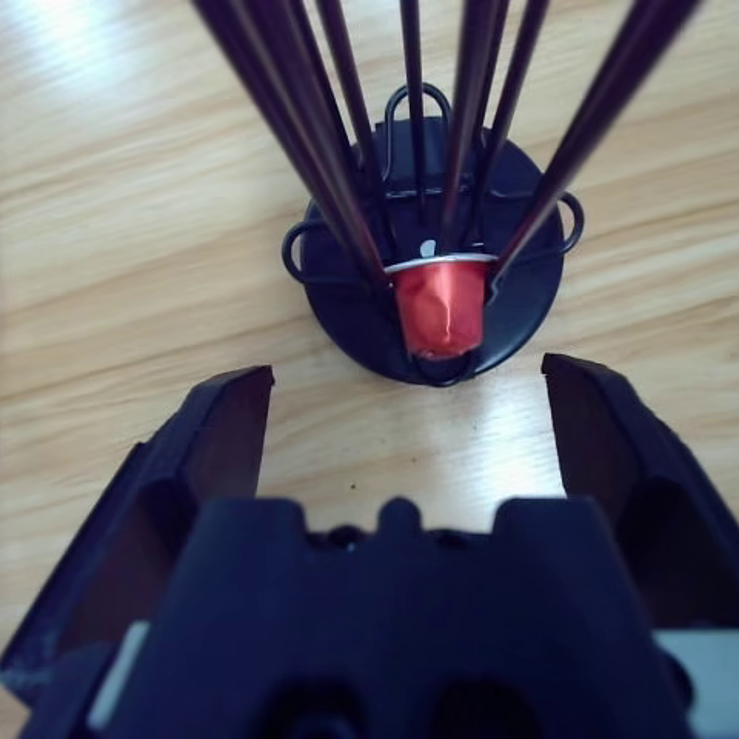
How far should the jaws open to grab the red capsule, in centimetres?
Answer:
Roughly 2.8 centimetres.
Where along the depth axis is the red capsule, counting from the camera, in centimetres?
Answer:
Roughly 13.4 centimetres.
